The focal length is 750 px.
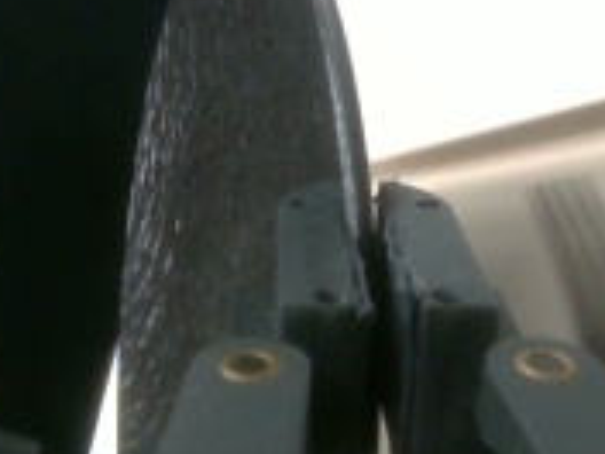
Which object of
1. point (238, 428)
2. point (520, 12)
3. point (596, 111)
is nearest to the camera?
point (238, 428)

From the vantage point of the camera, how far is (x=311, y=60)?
0.416 ft

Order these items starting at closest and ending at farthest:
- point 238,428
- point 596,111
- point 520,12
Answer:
point 238,428 < point 596,111 < point 520,12

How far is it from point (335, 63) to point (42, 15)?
1.32 m

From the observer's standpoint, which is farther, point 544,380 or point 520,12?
point 520,12

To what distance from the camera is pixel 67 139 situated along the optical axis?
1.34m

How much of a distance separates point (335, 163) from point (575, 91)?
0.469 feet

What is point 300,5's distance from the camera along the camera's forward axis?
0.13 metres

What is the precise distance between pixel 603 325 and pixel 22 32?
4.230 feet

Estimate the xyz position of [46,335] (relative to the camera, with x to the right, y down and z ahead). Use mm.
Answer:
(-472, 198, 1378)

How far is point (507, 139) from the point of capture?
240mm

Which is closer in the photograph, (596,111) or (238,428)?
(238,428)

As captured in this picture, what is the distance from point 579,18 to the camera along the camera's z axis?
23.4cm

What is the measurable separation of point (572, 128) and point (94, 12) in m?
1.25

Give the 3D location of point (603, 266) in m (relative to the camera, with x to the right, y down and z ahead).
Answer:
(0.079, 0.010, 0.199)

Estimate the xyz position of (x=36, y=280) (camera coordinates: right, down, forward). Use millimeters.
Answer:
(-485, 96, 1357)

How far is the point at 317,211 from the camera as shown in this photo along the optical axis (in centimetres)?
10.7

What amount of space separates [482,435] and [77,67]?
135.7cm

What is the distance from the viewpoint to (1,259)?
133.5cm

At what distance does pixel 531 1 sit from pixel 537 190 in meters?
0.07

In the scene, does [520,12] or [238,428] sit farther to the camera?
[520,12]

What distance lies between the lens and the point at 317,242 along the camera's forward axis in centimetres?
9.4

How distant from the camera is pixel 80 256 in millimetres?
1376
